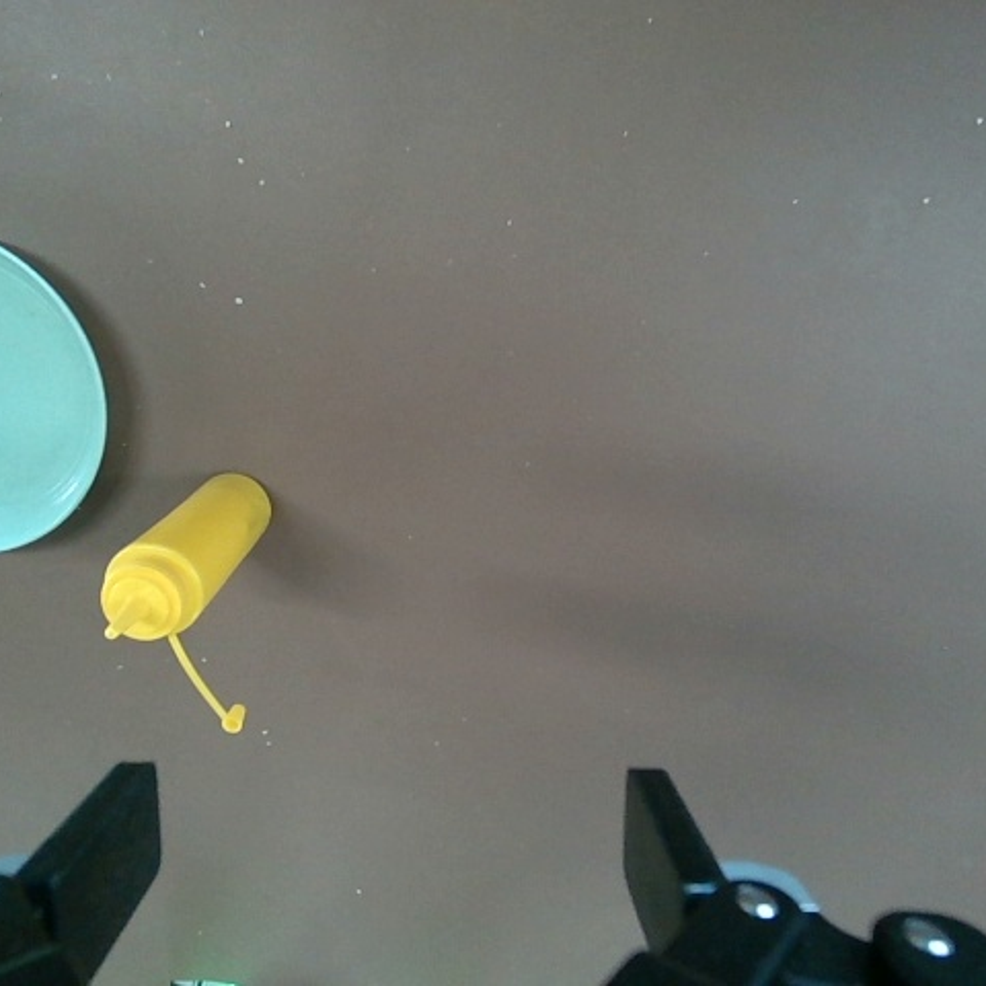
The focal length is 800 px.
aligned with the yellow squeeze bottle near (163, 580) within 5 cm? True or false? False
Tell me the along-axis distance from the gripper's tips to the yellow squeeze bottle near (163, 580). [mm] Approximately 201 mm
